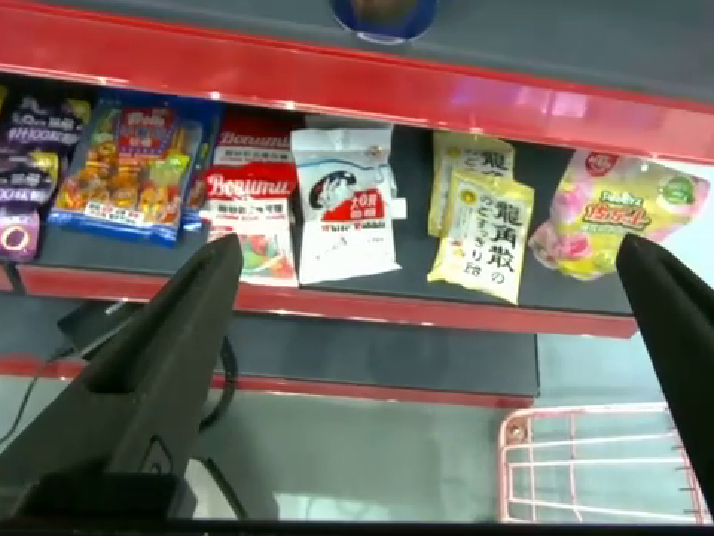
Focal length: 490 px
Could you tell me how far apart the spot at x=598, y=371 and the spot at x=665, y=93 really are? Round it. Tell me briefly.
Best guess: 95cm.
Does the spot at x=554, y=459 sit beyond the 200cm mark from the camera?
No.
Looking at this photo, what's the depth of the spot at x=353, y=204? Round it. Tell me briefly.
69cm from the camera.
